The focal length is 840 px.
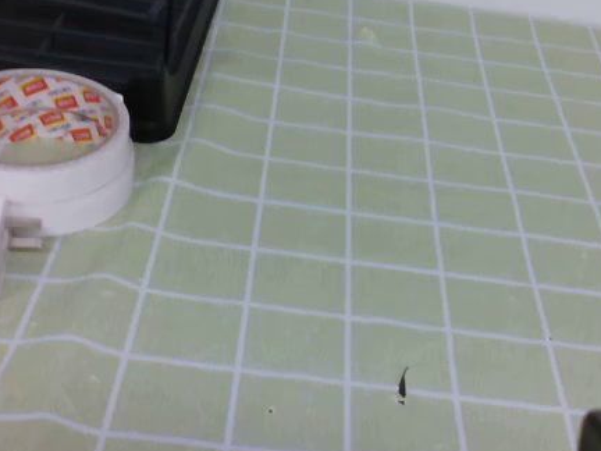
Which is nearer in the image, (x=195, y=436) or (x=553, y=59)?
(x=195, y=436)

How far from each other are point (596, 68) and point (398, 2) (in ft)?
0.544

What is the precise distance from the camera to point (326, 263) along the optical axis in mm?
450

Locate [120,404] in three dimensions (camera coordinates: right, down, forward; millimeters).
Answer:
(-77, 77, 361)

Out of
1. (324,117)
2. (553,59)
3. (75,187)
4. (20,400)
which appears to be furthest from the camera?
(553,59)

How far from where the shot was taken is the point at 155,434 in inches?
13.88

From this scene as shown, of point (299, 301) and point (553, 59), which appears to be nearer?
point (299, 301)

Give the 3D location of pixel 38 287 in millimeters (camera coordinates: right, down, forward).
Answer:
(-124, 29, 402)

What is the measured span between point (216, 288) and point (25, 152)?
14.4cm

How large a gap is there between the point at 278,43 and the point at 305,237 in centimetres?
20.6

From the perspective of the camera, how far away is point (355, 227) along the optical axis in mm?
476

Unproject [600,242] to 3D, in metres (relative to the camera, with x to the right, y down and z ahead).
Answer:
(0.179, 0.010, 0.505)

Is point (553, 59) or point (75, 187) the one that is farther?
point (553, 59)

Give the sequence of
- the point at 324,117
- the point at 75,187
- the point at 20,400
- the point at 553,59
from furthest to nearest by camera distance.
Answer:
1. the point at 553,59
2. the point at 324,117
3. the point at 75,187
4. the point at 20,400

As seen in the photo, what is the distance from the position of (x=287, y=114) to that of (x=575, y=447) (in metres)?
0.272

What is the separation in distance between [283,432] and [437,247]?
0.524 feet

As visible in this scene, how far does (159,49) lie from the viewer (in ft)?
1.690

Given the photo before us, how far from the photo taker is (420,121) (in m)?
0.571

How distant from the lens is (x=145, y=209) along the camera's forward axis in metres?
0.456

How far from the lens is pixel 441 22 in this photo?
26.97 inches

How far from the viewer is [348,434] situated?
370mm

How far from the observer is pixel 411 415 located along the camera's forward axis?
15.11 inches

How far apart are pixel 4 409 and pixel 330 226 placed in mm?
201
